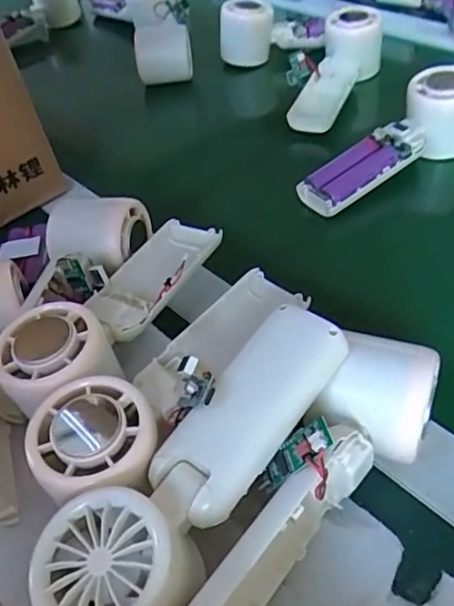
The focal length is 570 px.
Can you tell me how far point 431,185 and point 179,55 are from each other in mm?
298

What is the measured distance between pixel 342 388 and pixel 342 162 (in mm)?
231

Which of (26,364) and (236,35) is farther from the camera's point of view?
(236,35)

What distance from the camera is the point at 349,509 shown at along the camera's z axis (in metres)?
0.266

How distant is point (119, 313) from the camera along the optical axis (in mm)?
319

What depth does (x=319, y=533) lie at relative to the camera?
26.0 cm

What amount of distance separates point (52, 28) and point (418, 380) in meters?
0.752

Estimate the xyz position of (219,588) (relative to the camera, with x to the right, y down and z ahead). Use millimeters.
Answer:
(-3, 104, 211)

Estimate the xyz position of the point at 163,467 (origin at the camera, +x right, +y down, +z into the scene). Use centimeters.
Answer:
(-2.7, 7.0, 24.4)

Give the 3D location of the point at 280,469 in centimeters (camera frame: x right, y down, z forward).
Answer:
(2.3, 7.2, 24.7)

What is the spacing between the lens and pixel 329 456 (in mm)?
240

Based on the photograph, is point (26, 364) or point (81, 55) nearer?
point (26, 364)

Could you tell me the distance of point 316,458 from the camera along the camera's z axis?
232mm

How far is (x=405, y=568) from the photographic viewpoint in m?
0.253

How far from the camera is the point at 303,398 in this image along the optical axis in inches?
10.06

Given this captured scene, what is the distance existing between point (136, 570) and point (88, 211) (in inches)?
9.63

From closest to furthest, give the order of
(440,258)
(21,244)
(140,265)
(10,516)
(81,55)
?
(10,516) → (140,265) → (21,244) → (440,258) → (81,55)

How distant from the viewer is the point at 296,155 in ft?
1.723

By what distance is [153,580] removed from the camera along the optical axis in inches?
8.01

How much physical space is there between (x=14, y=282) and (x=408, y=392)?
24.1cm

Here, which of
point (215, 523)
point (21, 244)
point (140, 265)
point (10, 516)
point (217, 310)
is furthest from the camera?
point (21, 244)

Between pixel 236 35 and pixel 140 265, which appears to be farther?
pixel 236 35

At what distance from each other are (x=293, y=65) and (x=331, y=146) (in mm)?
99
